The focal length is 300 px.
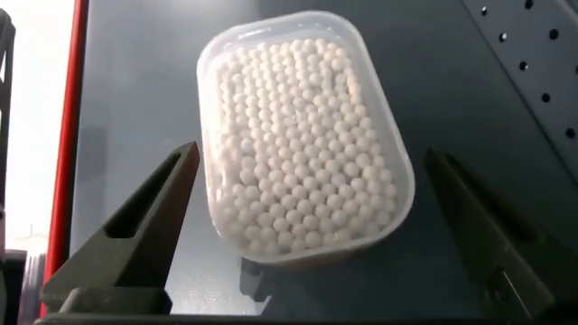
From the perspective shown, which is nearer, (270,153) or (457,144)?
(270,153)

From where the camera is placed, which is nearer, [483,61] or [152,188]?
[152,188]

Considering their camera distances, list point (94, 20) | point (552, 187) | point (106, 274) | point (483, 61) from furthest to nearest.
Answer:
point (94, 20) → point (483, 61) → point (552, 187) → point (106, 274)

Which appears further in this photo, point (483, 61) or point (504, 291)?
point (483, 61)

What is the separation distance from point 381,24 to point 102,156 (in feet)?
0.72

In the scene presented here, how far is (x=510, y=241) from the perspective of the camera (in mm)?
74

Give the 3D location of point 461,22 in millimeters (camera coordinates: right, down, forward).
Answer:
(127, -102, 214)

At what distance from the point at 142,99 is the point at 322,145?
0.17 m

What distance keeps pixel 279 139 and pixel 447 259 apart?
11.7 centimetres

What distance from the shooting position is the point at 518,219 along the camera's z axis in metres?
0.08

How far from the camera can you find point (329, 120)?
104 mm

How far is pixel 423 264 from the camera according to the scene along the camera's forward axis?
155 millimetres

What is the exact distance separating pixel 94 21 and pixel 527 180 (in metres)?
0.34

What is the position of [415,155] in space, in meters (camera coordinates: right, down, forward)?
(0.078, -0.004, 0.179)

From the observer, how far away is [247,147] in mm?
103

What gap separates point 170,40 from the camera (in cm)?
23.3

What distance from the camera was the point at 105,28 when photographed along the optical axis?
24.5 centimetres

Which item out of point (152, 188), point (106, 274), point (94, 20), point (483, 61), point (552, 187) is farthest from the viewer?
point (94, 20)

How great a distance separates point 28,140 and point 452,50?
0.999ft

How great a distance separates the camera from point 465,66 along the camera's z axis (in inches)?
7.82

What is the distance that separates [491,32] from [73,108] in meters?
0.30

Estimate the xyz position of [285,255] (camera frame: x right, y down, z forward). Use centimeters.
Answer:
(-0.1, 2.8, 8.9)

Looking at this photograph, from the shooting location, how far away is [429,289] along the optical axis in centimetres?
15.0
